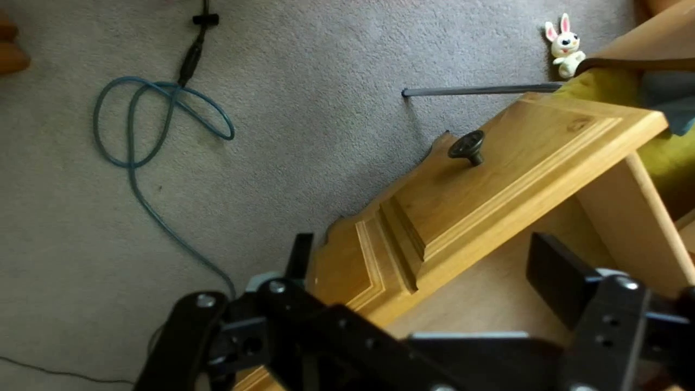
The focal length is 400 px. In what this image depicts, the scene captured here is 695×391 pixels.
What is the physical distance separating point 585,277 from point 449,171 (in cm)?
20.9

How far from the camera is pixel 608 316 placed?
0.093m

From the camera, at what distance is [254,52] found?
83.8 cm

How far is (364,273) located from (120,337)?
3.404ft

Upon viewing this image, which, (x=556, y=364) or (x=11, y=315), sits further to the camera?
(x=11, y=315)

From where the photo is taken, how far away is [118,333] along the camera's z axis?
105.7cm

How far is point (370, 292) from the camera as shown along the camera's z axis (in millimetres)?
274

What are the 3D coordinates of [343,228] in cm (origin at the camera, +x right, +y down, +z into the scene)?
(-1.5, 7.2, 94.1)

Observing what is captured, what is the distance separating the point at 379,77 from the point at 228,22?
0.333 metres

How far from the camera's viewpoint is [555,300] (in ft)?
0.461

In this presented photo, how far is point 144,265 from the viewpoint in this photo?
99.3 centimetres

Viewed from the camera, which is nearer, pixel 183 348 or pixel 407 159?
pixel 183 348

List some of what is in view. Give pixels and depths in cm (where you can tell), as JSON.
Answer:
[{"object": "cable", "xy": [132, 124]}, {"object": "dark knob", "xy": [467, 145], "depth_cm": 29.7}]

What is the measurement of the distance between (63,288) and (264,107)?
69.2 cm

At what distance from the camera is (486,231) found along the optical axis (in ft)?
0.814

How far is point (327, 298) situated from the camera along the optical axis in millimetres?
308

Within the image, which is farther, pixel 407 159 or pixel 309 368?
pixel 407 159

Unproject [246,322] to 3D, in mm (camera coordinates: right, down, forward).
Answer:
(-29, 35, 111)
